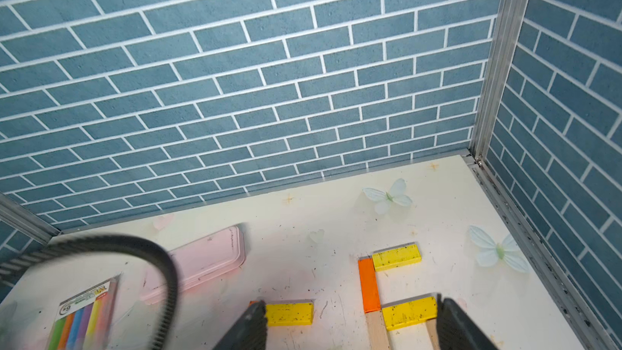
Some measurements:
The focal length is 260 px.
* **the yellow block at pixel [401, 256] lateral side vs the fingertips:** right
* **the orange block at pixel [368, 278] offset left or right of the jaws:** right 4.1 cm
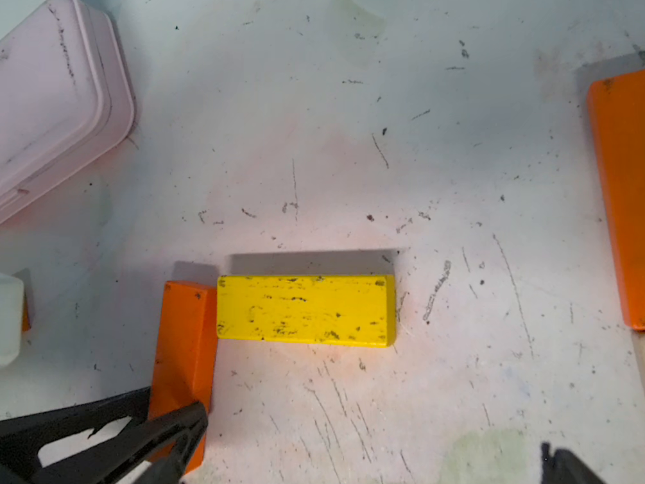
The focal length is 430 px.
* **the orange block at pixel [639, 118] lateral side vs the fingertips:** right
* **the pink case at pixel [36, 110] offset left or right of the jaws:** left 19.0 cm
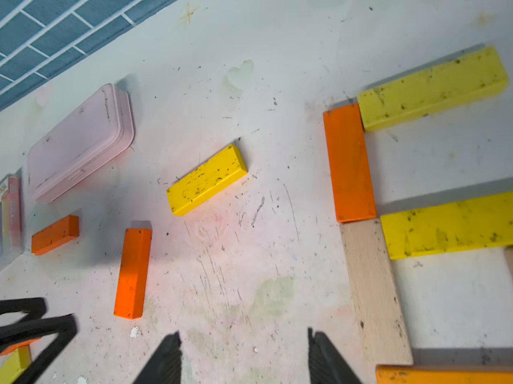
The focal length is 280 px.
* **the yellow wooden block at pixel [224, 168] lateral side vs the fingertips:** left
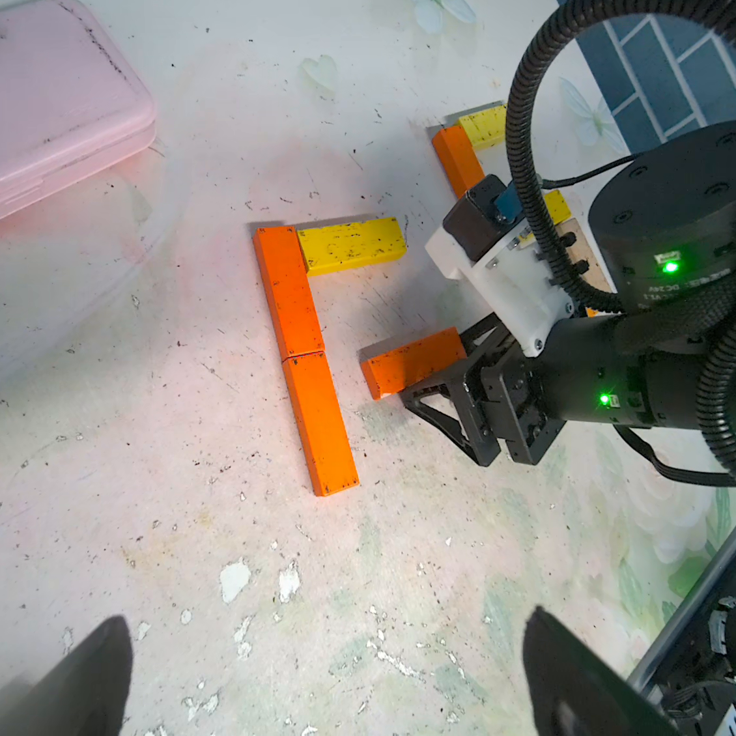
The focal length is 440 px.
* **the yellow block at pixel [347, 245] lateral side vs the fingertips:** right
